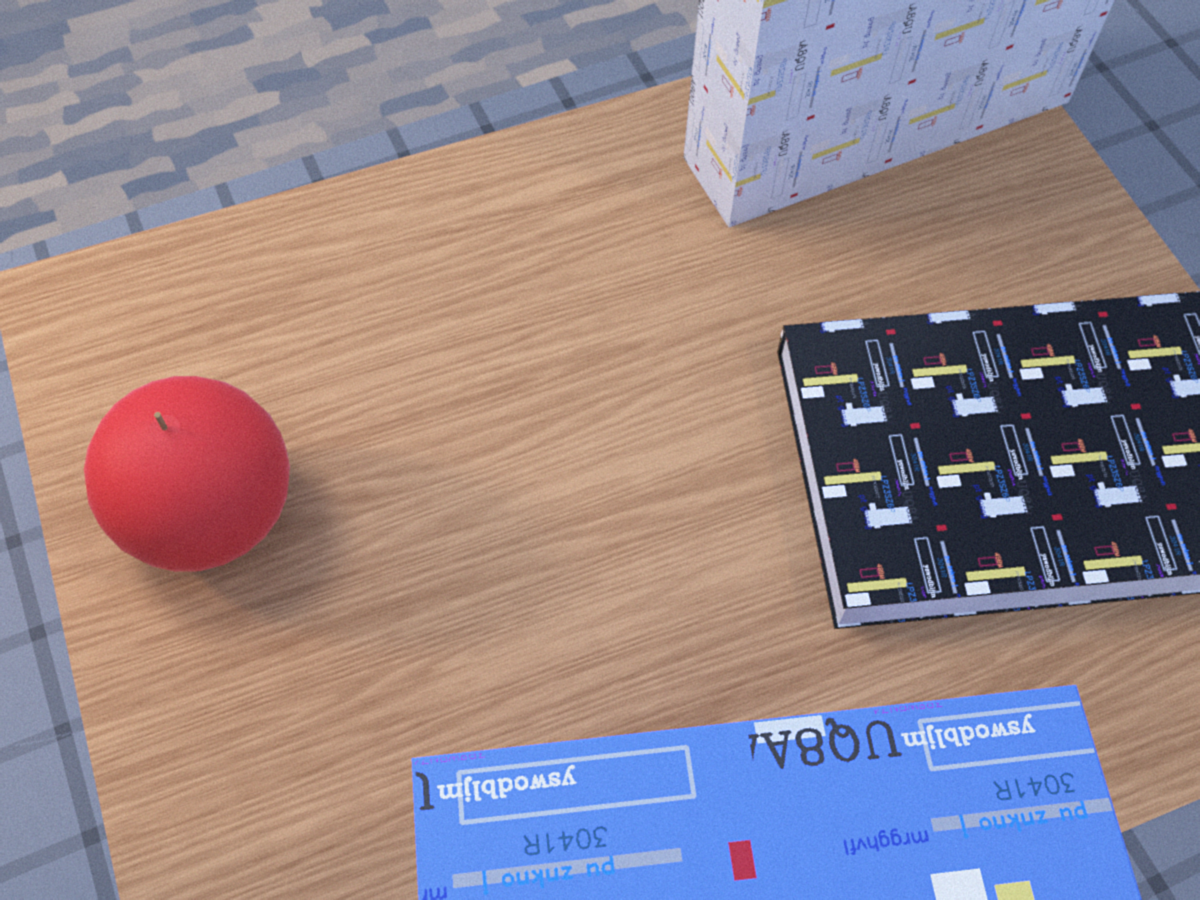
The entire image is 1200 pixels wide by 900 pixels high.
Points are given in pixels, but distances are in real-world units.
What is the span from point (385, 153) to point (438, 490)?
20.4cm

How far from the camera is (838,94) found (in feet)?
2.046

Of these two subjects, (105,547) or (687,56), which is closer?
(105,547)

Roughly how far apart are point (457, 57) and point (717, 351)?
1.182 m

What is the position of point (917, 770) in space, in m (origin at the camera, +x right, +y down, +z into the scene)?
(0.073, 0.074, 0.307)

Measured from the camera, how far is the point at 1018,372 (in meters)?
0.608

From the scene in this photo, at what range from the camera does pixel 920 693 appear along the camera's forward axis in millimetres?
557

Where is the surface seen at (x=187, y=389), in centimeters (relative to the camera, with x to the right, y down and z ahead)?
(-16.8, -2.5, 54.1)

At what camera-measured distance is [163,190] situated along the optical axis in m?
1.590

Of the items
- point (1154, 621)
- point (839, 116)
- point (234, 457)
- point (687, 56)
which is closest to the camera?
point (234, 457)

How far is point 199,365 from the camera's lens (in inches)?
24.87

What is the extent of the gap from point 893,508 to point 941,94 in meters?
0.225

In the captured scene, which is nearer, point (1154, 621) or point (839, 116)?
point (1154, 621)

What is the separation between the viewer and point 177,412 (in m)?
0.531

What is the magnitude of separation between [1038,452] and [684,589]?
0.168 m

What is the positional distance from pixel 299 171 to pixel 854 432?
31.9cm

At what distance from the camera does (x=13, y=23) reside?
1723mm

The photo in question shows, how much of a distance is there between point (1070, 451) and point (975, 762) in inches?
12.34

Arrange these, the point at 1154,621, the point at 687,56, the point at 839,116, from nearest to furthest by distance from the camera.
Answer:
1. the point at 1154,621
2. the point at 839,116
3. the point at 687,56

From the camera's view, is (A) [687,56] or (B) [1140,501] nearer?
(B) [1140,501]

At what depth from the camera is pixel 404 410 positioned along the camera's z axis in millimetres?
621

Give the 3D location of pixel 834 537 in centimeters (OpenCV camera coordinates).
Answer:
(10.0, 3.7, 56.6)

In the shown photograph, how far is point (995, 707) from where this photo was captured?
31.5 centimetres
